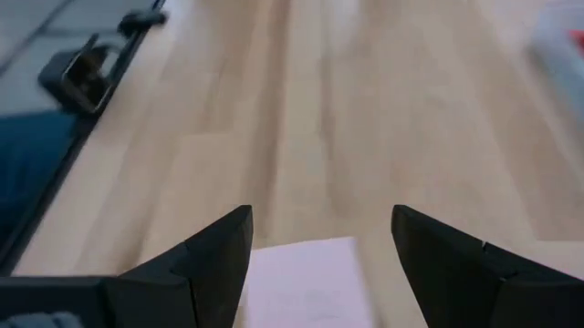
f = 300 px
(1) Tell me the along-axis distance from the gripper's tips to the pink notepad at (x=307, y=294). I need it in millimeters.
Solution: 46 millimeters.
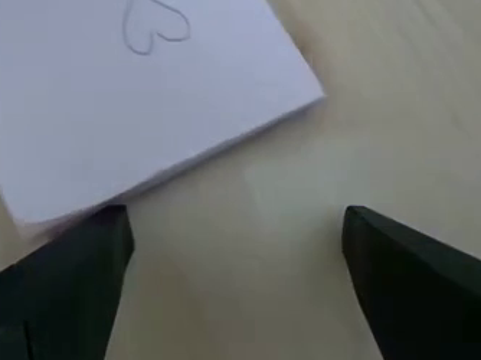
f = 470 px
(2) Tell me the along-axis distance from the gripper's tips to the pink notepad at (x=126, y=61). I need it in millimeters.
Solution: 10 millimeters.
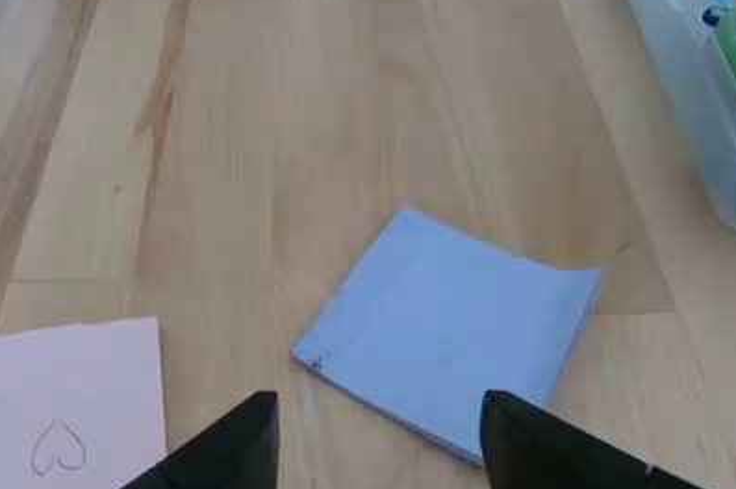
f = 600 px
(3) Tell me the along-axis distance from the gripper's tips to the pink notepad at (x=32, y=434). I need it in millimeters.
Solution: 52 millimeters.
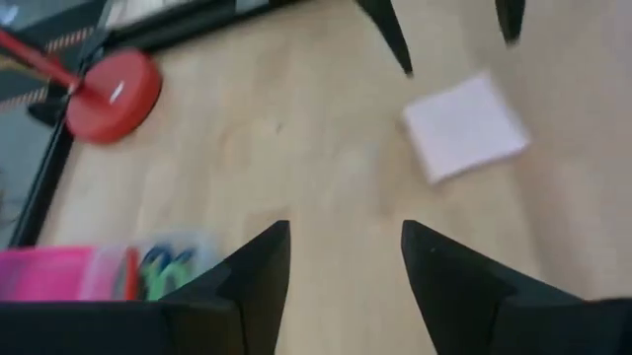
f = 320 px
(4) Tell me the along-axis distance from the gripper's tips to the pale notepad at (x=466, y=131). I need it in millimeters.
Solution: 161 millimeters.
